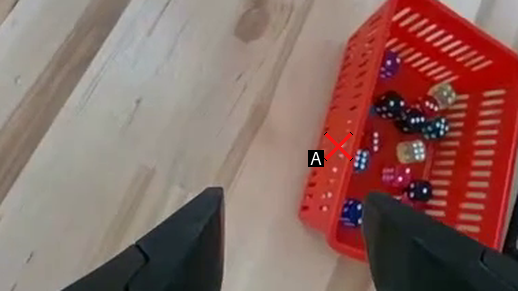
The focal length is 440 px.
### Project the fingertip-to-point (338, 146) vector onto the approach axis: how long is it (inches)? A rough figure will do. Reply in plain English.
I'd say 5 inches.

